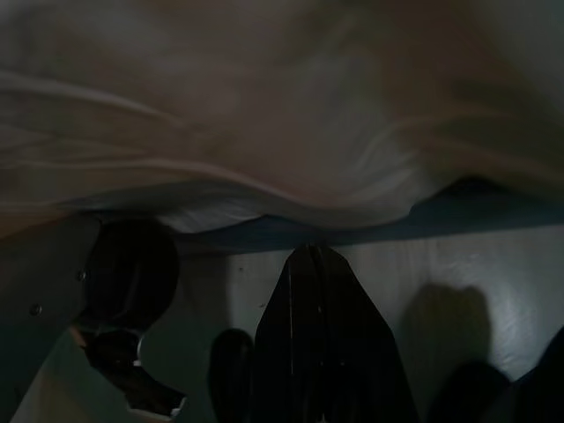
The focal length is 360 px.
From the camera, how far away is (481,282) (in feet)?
1.682

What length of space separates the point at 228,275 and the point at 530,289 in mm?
451

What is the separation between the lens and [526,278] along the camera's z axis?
0.499m

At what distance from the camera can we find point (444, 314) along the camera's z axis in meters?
0.517

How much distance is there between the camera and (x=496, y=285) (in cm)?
50.7

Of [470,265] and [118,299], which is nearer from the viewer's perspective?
[118,299]

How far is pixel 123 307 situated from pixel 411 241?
1.382 feet

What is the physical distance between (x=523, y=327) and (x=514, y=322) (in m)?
0.011

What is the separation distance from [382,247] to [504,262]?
0.171 m

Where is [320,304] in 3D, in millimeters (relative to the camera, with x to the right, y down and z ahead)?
(8, 20, 75)

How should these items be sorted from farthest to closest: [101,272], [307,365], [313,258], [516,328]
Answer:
[516,328] > [101,272] > [313,258] > [307,365]

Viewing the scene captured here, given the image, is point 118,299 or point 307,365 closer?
point 307,365

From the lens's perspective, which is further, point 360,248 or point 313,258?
point 360,248

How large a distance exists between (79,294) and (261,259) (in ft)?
1.251

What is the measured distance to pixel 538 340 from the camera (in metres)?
0.483

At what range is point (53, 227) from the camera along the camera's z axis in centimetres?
24.0

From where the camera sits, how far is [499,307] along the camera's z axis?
0.502 meters

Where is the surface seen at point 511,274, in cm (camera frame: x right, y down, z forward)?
(32.5, 9.6, 50.5)

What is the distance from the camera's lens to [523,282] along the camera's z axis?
1.638ft

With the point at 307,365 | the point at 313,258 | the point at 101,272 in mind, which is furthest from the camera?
the point at 101,272

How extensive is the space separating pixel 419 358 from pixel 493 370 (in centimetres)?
9.5

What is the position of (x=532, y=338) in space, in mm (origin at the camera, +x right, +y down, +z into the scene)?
(341, 180, 485)

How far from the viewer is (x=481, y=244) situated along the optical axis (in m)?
0.522
